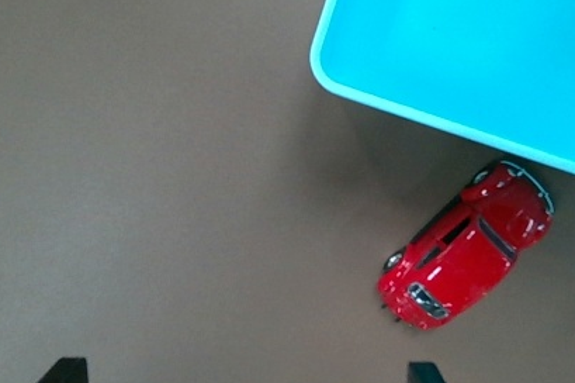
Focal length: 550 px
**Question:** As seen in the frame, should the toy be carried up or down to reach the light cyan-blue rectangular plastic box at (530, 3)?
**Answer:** up

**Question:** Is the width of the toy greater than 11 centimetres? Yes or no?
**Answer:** no

